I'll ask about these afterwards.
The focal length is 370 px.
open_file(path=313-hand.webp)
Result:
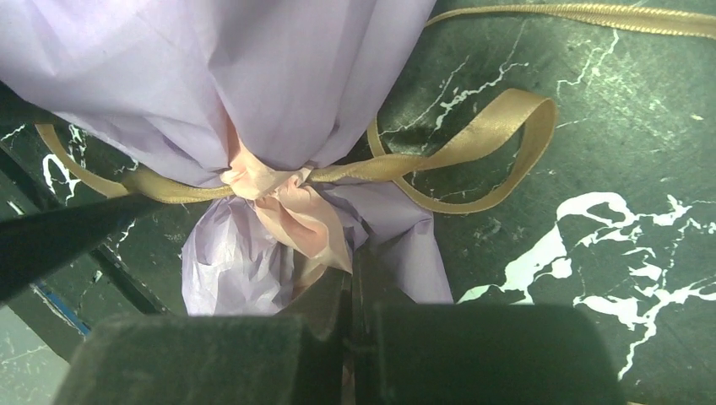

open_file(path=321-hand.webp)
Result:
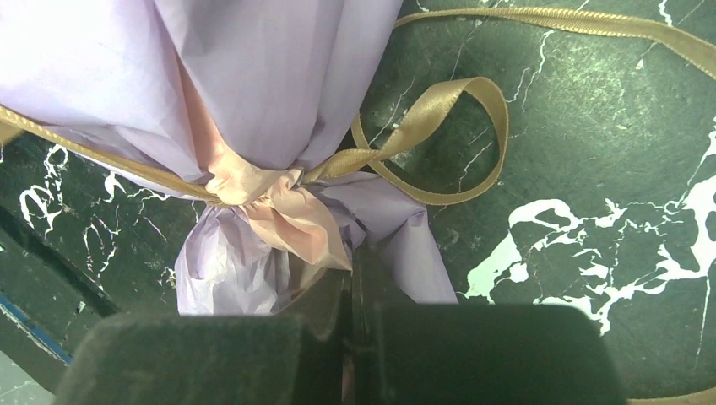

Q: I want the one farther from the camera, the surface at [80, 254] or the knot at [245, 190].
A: the surface at [80, 254]
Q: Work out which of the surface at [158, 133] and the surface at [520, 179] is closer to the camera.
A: the surface at [158, 133]
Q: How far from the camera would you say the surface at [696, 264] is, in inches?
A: 4.7 inches
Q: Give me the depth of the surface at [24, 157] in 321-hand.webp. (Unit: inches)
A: 8.0 inches
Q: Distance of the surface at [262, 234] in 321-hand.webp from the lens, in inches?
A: 4.3 inches
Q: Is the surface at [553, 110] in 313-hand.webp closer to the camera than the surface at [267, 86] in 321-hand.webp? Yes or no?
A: no
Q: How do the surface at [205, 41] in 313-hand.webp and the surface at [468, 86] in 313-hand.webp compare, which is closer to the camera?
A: the surface at [205, 41] in 313-hand.webp
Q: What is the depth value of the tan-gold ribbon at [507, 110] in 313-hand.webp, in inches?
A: 4.4 inches
